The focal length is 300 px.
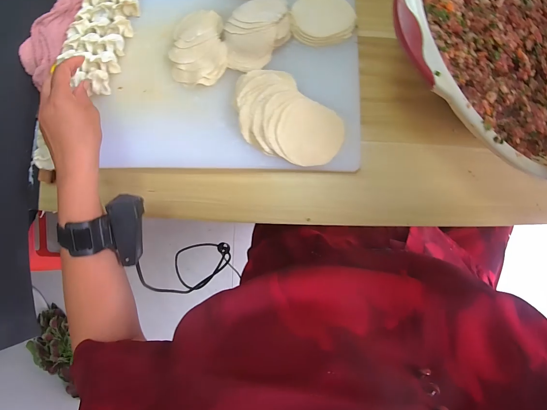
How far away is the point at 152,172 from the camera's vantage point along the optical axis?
340 millimetres

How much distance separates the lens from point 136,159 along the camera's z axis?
1.101 feet

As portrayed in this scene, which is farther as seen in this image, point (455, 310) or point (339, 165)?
point (339, 165)

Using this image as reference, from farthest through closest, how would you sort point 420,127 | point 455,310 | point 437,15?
point 420,127 → point 437,15 → point 455,310

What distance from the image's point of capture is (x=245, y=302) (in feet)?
0.695

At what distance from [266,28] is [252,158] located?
0.146 meters

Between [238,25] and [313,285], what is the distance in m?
0.280

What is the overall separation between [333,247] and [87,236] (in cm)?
27.9

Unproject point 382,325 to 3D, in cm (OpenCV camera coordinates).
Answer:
(7.4, 8.4, 18.6)

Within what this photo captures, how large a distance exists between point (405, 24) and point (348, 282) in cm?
20.9

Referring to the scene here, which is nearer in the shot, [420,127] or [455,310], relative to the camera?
[455,310]

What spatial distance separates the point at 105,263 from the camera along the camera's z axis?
0.892 feet

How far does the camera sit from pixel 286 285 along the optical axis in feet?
0.684

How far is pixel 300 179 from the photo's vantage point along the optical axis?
12.22 inches

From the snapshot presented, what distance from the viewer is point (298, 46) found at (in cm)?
30.7

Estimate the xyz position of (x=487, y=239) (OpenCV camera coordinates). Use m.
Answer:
(0.388, 0.065, 0.440)

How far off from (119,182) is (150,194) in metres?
0.054

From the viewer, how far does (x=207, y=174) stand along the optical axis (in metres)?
0.327

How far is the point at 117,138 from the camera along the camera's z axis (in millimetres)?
339

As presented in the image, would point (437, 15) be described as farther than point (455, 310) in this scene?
Yes

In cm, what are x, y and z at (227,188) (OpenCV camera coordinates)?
(-5.1, -1.8, 32.6)

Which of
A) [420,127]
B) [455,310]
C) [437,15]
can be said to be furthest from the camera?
[420,127]

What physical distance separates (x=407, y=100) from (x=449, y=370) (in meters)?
0.276
